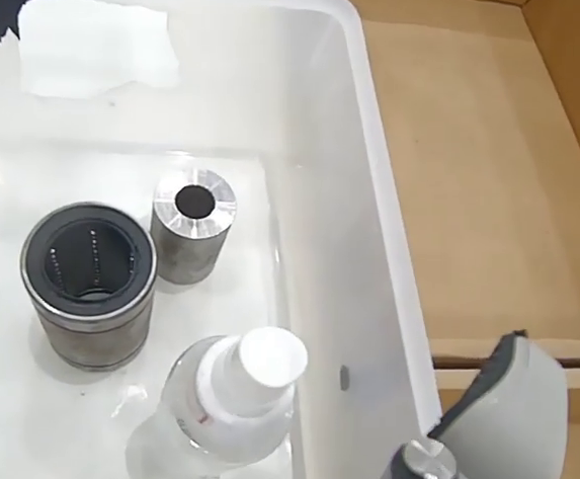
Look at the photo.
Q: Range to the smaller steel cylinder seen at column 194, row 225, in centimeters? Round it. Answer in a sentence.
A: The range from the camera to the smaller steel cylinder seen at column 194, row 225 is 21 centimeters.
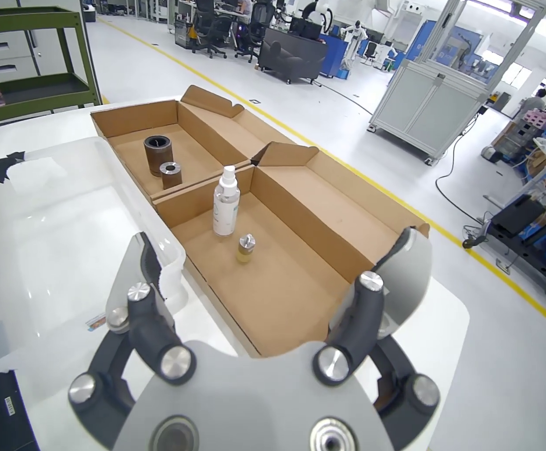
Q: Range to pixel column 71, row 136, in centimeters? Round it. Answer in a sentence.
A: The range from the camera to pixel column 71, row 136 is 46 centimeters.
